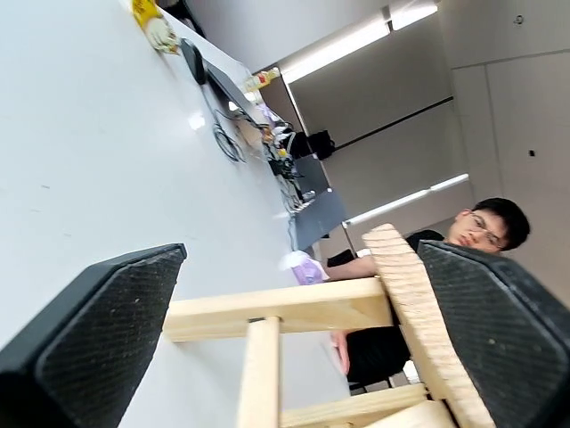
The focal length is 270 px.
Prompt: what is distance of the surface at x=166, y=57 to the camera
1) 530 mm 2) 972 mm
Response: 1

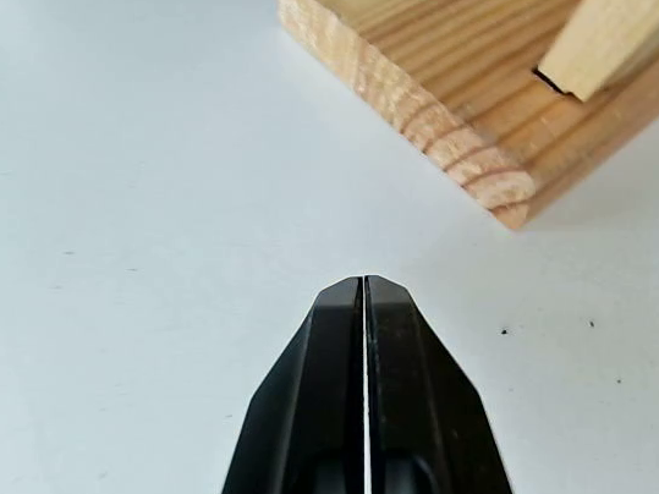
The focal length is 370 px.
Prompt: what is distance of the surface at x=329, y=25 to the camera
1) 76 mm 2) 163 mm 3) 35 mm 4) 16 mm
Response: 2

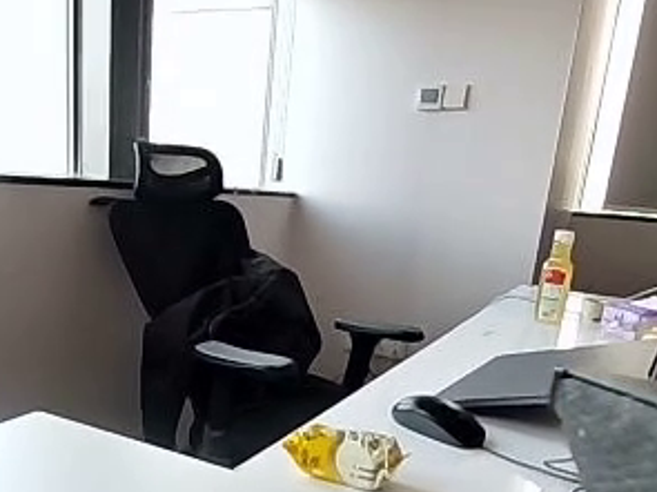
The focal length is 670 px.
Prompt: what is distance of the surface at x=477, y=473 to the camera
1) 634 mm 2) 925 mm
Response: 1

